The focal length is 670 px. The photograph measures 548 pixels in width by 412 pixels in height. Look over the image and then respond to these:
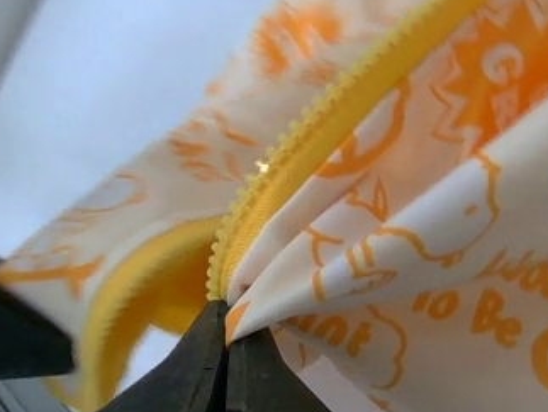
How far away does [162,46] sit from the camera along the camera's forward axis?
0.58 m

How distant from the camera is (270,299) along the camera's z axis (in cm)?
12.3

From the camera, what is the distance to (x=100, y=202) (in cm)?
20.1

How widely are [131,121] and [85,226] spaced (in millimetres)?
386

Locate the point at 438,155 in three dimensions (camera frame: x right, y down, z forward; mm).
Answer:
(37, -11, 151)

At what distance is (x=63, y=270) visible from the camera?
19.4cm

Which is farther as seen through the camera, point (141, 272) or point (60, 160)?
point (60, 160)

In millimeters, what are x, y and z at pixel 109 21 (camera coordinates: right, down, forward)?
(-166, -186, 672)

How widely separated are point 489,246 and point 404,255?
2.5 cm

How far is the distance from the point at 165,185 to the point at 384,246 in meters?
0.09

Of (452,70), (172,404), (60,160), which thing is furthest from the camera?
(60,160)

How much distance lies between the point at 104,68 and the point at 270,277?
1.833 feet

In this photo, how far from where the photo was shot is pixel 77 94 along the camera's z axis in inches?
25.80

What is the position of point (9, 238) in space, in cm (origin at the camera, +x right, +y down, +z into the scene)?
(-25.5, 3.1, 63.3)

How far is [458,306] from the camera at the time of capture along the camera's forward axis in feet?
0.52

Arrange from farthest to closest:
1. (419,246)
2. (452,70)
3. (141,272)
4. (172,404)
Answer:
(141,272)
(452,70)
(419,246)
(172,404)

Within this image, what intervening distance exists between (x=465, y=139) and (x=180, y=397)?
9.6cm

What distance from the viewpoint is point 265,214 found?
0.14 m

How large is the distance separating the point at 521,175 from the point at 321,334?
0.05m

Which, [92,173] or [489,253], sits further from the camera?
[92,173]

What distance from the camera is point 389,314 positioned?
0.15 meters

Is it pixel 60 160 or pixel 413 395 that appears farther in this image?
pixel 60 160

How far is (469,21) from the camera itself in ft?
0.50
